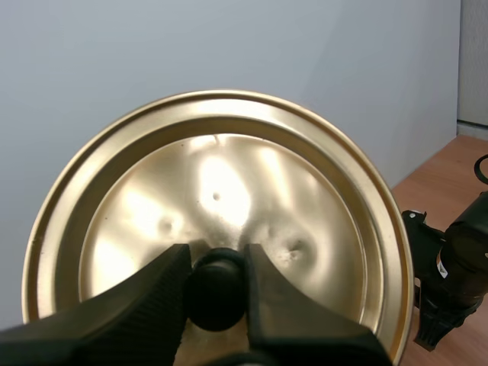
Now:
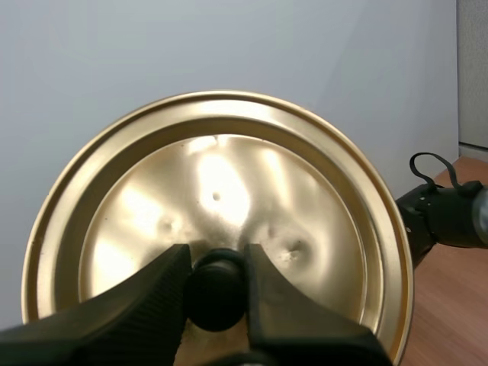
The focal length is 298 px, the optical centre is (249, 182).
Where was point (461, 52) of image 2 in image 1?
[465, 21]
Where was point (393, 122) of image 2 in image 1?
[391, 96]
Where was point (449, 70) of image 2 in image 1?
[451, 41]
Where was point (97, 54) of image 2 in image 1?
out of view
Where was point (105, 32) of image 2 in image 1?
out of view
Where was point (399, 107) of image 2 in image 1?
[397, 79]
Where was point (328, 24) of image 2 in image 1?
out of view
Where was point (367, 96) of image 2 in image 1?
[365, 66]
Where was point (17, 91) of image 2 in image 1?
out of view
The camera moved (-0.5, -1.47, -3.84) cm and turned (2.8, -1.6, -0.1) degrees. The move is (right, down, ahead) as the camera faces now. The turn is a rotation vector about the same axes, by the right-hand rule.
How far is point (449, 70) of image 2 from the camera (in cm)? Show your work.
Same point in image 1: (451, 41)
Lens distortion: small
With the camera's turn undone = (451, 41) rotated by (-2.8, 1.6, 0.1) degrees = (459, 56)
Shift in y = 56 - 70 = -14 px
Pixels from centre = 56 - 182 = -126 px
Depth = (focal length × move down - pixels from centre × move ahead) / shift = (298 × (-1.47) - (-126) × (-3.84)) / (-14) = (-438.06 - 483.84) / (-14) = -921.9 / (-14) = 65.8 cm
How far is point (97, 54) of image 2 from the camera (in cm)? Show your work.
Same point in image 1: out of view, so can't triangulate
Depth ≈ 33.6 cm
